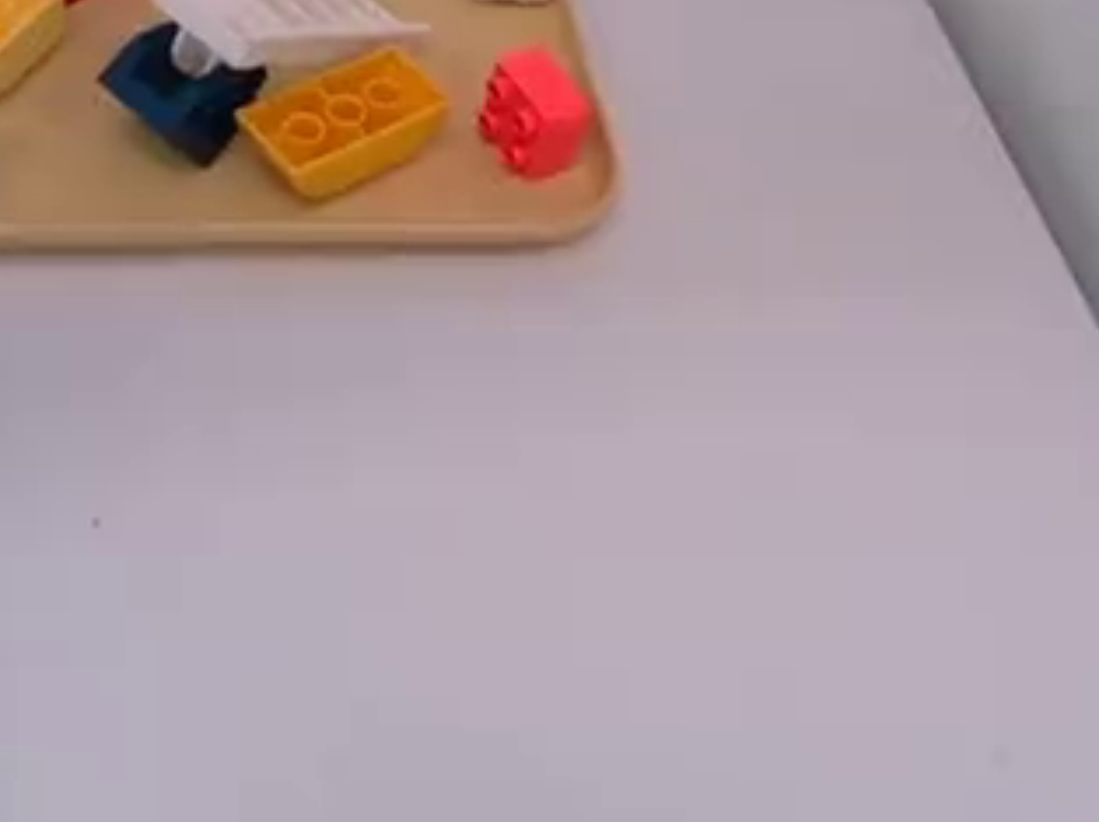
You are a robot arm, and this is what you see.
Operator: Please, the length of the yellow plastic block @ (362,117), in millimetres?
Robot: Approximately 63 millimetres
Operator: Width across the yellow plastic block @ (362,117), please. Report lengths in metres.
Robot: Approximately 0.038 metres
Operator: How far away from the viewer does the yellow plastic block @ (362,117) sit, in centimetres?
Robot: Approximately 44.8 centimetres
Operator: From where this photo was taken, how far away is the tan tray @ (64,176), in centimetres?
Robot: Approximately 42.8 centimetres
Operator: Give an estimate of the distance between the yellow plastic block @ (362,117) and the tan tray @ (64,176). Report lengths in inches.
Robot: Approximately 3.7 inches
